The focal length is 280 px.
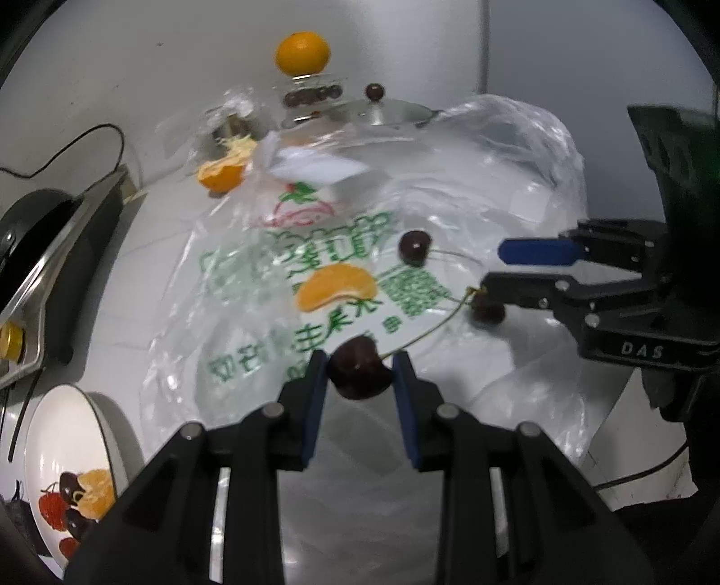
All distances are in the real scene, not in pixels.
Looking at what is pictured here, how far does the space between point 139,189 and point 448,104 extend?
842 mm

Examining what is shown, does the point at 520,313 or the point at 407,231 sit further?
the point at 407,231

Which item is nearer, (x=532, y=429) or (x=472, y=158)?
(x=532, y=429)

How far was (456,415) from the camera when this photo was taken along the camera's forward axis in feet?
0.24

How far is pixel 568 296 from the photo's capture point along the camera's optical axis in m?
0.10

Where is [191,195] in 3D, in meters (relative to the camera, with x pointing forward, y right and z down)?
(0.357, -0.262, -0.148)

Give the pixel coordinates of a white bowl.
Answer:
(34, 446)

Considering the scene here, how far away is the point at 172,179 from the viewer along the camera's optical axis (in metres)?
0.43

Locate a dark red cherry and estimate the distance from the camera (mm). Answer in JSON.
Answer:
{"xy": [360, 376], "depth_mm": 107}

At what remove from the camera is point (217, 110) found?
35.1cm

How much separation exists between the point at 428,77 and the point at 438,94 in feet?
0.21

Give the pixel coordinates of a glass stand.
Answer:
(313, 95)

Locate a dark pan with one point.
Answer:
[27,246]

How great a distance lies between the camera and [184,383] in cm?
15.9

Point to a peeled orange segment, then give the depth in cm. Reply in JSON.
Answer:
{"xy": [335, 288], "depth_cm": 19.7}

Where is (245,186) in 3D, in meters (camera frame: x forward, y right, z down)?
(0.183, -0.084, -0.078)

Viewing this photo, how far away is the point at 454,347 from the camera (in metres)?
0.17

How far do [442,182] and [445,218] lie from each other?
0.03 m

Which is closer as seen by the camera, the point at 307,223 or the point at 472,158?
the point at 472,158

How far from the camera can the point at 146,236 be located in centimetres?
29.9

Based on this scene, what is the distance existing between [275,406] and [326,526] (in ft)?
0.30

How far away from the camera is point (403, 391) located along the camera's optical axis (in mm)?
92
